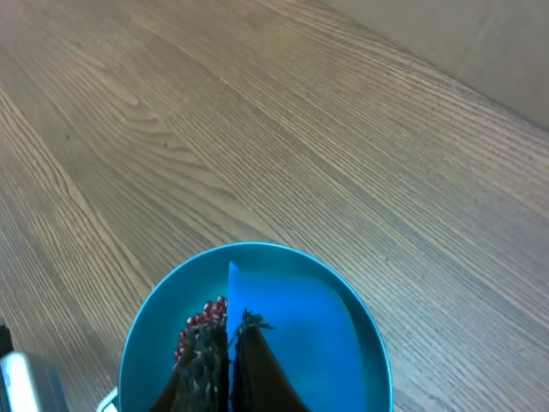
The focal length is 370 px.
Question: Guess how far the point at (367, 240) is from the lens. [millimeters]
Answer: about 352 millimeters

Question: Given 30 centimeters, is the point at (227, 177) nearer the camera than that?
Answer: no

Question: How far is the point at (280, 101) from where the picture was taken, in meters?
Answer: about 0.422 meters

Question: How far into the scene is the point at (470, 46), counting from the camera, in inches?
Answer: about 14.7 inches

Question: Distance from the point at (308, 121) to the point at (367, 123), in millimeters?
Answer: about 62 millimeters

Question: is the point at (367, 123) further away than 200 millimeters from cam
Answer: yes

